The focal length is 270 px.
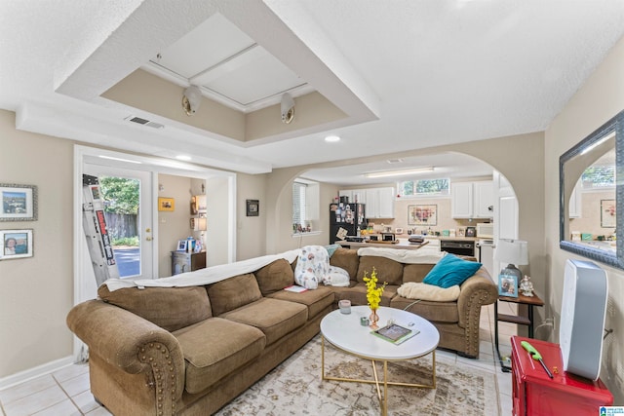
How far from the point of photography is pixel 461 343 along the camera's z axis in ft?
8.55

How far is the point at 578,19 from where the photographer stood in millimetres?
1231

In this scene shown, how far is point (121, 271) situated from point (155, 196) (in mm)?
1273

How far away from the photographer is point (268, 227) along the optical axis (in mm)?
4887

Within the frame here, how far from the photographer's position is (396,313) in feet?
8.20

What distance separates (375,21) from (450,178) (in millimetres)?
5824

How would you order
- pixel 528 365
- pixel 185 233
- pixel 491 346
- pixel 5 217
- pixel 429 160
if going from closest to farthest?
pixel 528 365, pixel 5 217, pixel 491 346, pixel 429 160, pixel 185 233

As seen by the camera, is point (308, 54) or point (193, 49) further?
point (193, 49)

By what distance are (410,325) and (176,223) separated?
15.1ft

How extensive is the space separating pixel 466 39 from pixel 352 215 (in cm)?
558

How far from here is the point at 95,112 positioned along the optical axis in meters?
2.29

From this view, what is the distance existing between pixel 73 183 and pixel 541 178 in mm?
4691

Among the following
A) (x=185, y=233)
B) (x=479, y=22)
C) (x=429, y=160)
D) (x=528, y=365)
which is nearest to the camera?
(x=479, y=22)

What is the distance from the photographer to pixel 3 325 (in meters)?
2.23

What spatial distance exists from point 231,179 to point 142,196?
4.72 feet

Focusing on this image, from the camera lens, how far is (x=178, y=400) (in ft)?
5.36

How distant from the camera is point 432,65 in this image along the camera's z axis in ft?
5.24

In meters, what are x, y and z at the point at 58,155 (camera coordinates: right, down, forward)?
(-2.38, -0.50, 2.53)

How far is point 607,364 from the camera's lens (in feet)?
4.85

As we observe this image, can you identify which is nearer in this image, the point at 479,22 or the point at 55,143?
the point at 479,22

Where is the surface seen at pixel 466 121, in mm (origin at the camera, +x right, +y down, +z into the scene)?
(1450, -814, 2520)

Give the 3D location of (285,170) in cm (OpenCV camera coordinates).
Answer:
(-47, -65, 474)

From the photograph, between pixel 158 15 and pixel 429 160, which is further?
pixel 429 160
